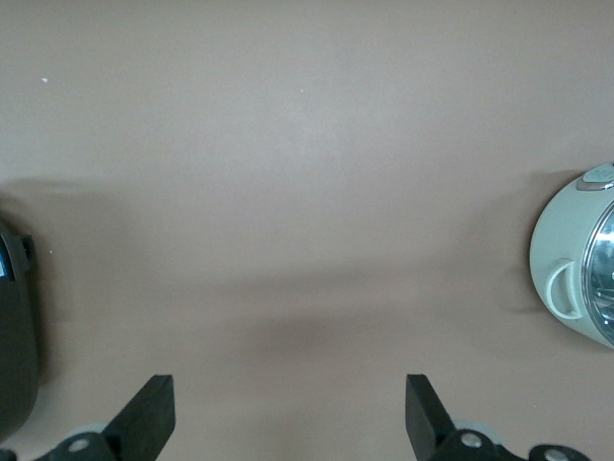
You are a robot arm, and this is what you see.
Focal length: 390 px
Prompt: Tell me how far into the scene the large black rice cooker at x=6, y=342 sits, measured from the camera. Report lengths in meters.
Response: 0.522 m

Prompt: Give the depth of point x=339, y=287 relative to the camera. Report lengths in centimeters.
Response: 58.3 cm

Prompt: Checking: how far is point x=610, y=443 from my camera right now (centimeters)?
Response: 60.0 cm

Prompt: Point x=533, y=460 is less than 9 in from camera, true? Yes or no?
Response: yes

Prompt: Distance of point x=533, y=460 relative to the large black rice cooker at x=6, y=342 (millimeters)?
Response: 628 mm

